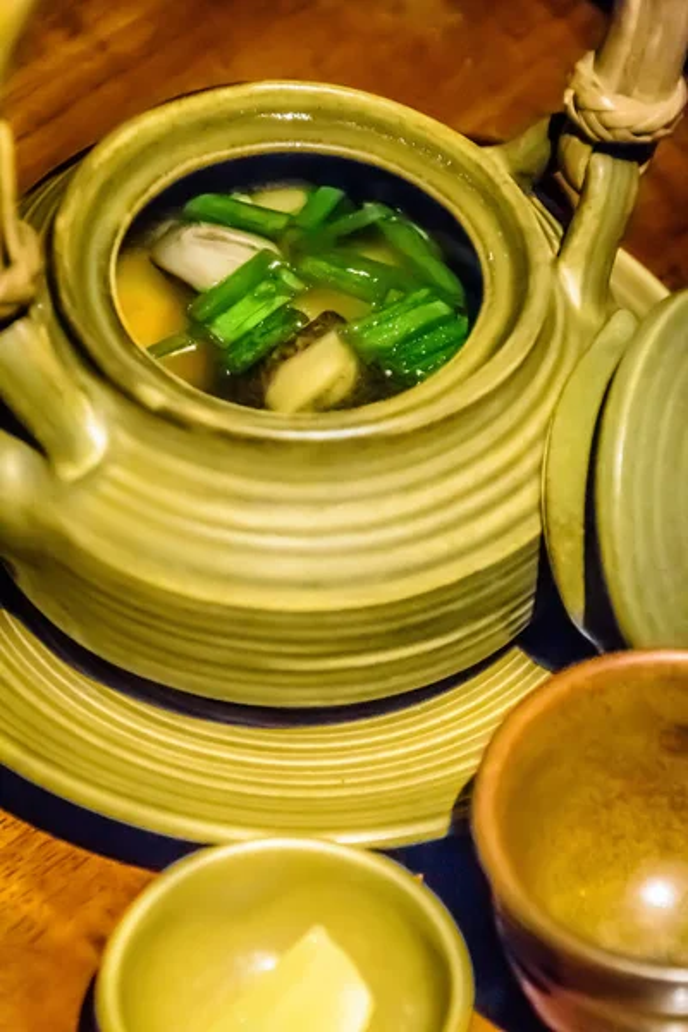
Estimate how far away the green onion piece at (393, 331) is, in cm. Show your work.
Opposite edges: (353, 346), (444, 301)
Actual size: about 1.9 cm
Size in the image = sqrt((444 - 353)^2 + (346 - 301)^2) = 102 px
Focal length: about 2930 px
Distance from the camera = focal length * actual size / size in the image = 2930 * 1.9 / 102 = 54.6 cm
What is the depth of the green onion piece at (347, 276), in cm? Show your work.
Opposite edges: (302, 257), (411, 292)
Actual size: about 2.3 cm
Size in the image = sqrt((411 - 302)^2 + (292 - 257)^2) = 114 px
Distance from the camera = focal length * actual size / size in the image = 2930 * 2.3 / 114 = 59.1 cm
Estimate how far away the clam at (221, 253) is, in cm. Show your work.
Opposite edges: (152, 259), (276, 248)
Actual size: about 2.4 cm
Size in the image = sqrt((276 - 152)^2 + (259 - 248)^2) = 124 px
Distance from the camera = focal length * actual size / size in the image = 2930 * 2.4 / 124 = 56.7 cm
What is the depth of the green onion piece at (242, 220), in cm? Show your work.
Opposite edges: (187, 202), (288, 226)
Actual size: about 2.0 cm
Size in the image = sqrt((288 - 187)^2 + (226 - 202)^2) = 104 px
Distance from the camera = focal length * actual size / size in the image = 2930 * 2.0 / 104 = 56.3 cm
